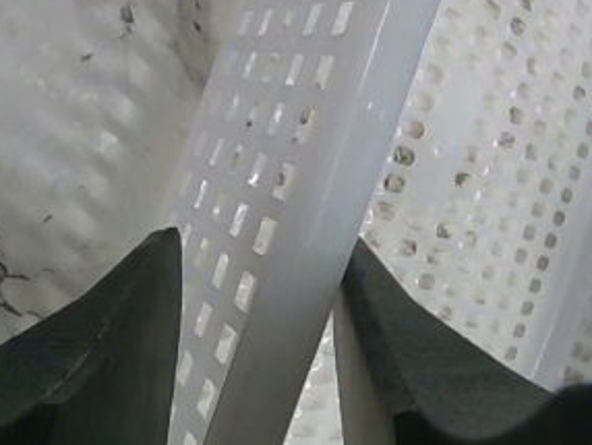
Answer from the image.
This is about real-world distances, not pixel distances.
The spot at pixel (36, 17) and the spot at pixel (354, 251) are 10.5 centimetres apart.
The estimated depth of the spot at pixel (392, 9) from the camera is 12.9 centimetres.
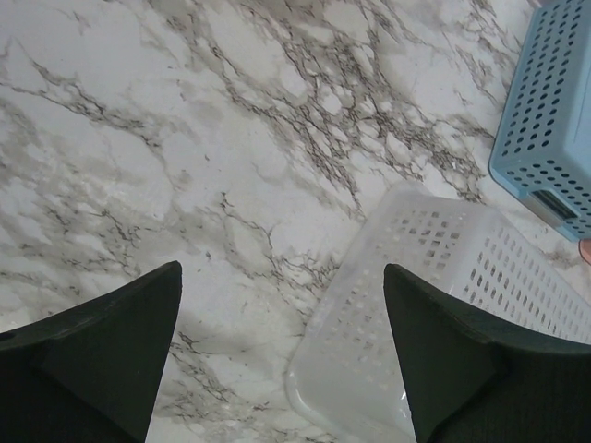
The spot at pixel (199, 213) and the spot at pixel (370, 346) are 17.5 centimetres apart.
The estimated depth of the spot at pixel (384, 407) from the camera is 25.7 centimetres.
